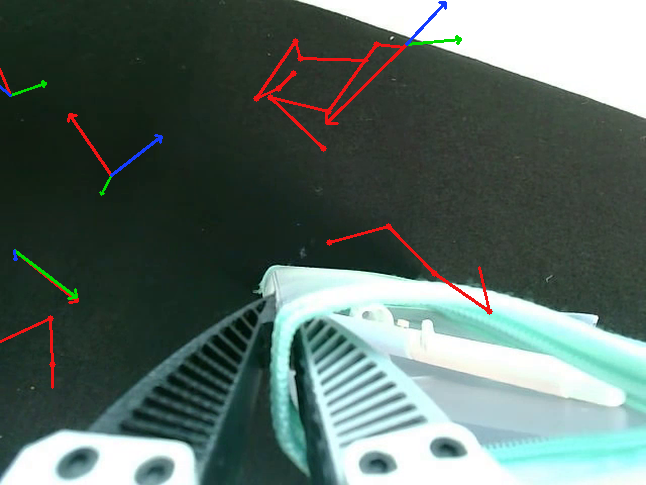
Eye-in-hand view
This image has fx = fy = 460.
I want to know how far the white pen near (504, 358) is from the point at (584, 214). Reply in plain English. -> Just about 5.7in.
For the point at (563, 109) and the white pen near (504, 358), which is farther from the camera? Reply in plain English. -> The point at (563, 109), by depth.
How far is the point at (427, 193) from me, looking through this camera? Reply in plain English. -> Estimated at 9.9in.
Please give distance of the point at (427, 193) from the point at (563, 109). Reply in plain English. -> Around 3.6in, point to point.
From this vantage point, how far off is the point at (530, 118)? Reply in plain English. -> Approximately 10.2in.
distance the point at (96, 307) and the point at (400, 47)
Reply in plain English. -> That's roughly 8.2in.
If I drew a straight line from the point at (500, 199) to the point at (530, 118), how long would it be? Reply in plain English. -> My estimate is 1.9in.
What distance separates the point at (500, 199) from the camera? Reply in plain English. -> Roughly 10.2in.
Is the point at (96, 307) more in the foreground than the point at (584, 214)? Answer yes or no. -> Yes
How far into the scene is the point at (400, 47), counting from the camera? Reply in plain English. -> Approximately 9.7in.
